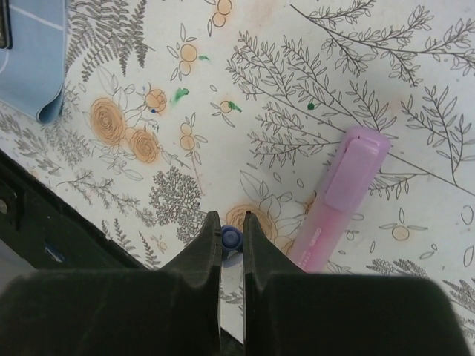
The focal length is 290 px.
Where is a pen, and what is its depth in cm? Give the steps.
Pixel: (364, 148)
Opposite edges: (319, 190), (356, 209)
Apparent span = sqrt((356 - 319)^2 + (209 - 190)^2) = 42 px
Real span ≈ 2.3 cm
Depth = focal length * real span / apparent span = 290 * 2.3 / 42 = 15.9 cm
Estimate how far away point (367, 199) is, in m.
0.17
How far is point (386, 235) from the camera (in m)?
0.17
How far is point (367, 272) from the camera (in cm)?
18.6
